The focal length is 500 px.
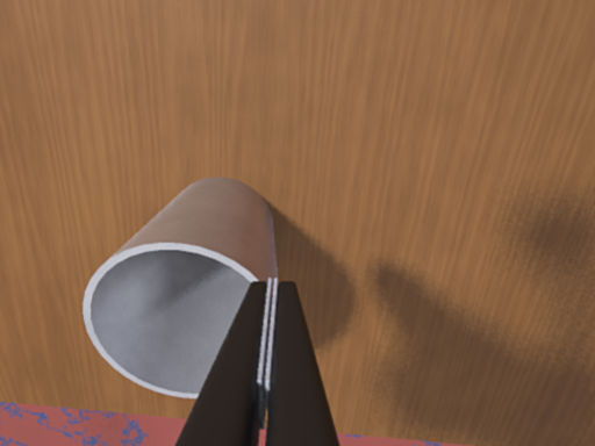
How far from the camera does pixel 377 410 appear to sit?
0.348m

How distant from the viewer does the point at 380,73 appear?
0.237 meters

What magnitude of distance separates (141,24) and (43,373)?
251 mm

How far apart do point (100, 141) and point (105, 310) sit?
9.6 cm

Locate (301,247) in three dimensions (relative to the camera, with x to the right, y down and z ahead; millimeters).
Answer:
(2, 14, 287)

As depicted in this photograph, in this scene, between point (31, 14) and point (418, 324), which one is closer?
point (31, 14)

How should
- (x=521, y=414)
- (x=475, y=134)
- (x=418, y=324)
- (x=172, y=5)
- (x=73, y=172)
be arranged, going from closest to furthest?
(x=172, y=5) < (x=475, y=134) < (x=73, y=172) < (x=418, y=324) < (x=521, y=414)

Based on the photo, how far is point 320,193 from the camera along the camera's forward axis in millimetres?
270

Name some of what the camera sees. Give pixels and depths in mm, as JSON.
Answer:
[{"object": "cup", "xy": [179, 292], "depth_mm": 265}]

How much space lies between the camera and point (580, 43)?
22.6 cm

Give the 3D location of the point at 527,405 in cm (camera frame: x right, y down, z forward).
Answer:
(15.5, 12.4, 33.8)

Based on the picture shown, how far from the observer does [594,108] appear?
9.44 inches

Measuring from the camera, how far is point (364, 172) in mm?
262

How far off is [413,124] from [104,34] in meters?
0.155

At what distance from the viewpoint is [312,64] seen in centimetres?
23.7

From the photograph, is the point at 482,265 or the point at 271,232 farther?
the point at 482,265

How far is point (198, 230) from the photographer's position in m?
0.198

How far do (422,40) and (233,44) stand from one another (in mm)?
88
